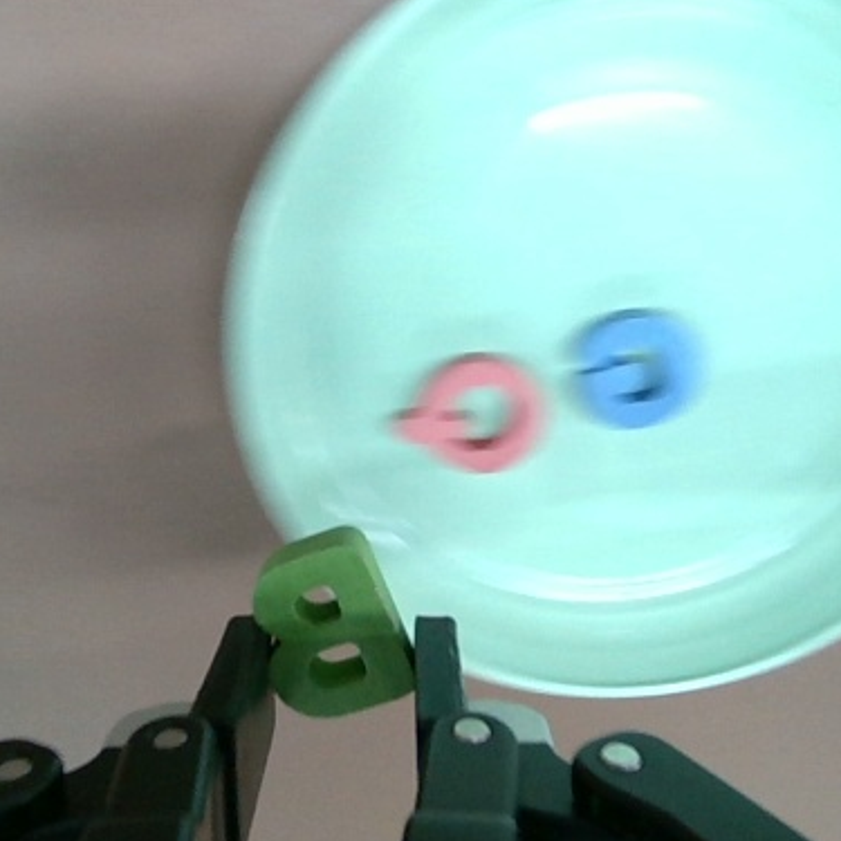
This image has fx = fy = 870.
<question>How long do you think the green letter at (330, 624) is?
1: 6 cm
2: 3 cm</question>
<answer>2</answer>
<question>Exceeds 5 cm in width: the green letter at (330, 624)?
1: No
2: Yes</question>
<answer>1</answer>
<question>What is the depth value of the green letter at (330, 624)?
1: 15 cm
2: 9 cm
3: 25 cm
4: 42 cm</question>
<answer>1</answer>
